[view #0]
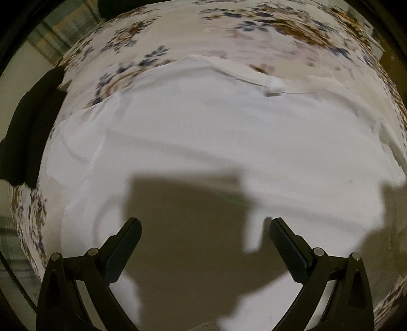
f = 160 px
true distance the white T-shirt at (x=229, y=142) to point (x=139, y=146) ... 11.3 centimetres
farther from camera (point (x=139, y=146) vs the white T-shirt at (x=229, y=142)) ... point (x=139, y=146)
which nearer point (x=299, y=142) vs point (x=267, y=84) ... point (x=299, y=142)
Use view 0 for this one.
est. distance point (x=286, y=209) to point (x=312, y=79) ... 19.1 centimetres
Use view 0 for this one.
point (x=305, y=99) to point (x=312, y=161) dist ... 8.8 centimetres
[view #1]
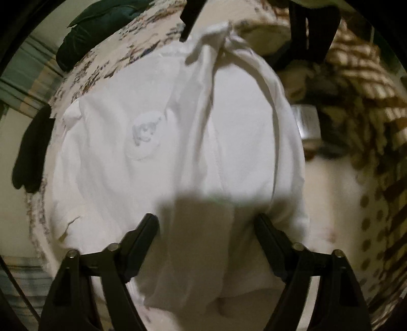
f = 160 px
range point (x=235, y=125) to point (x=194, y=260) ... 10.5 centimetres
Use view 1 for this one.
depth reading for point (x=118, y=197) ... 12.9 centimetres
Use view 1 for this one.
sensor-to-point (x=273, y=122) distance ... 10.5 centimetres
